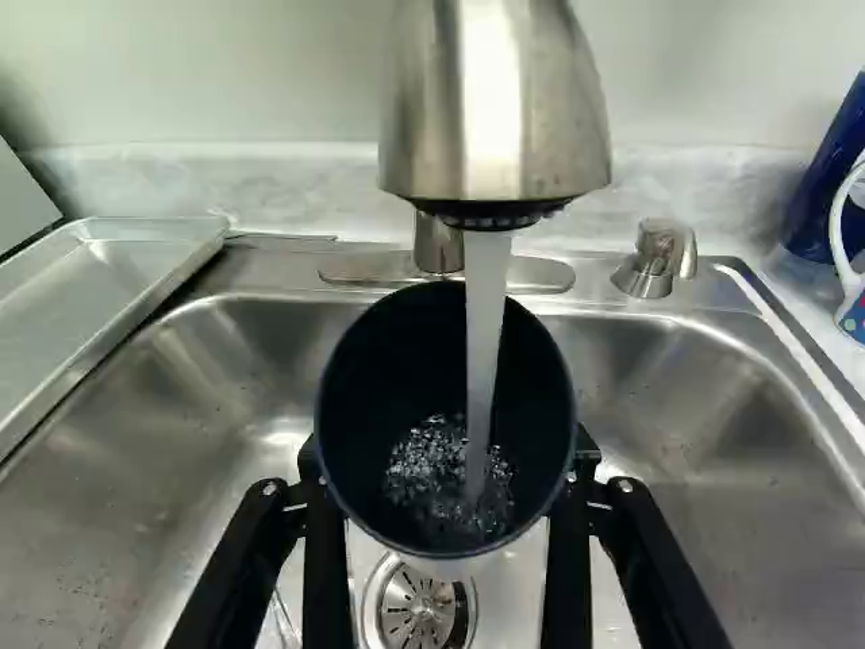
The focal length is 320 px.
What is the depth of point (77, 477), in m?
0.24
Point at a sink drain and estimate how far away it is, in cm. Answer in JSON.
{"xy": [412, 609], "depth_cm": 31.5}
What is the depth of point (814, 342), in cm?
24.9
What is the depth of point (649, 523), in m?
0.10
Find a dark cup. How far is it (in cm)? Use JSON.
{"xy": [354, 406], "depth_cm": 13.4}
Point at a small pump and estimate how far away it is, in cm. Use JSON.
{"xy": [658, 257], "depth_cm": 27.6}
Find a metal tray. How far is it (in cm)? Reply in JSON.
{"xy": [102, 291], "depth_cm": 33.2}
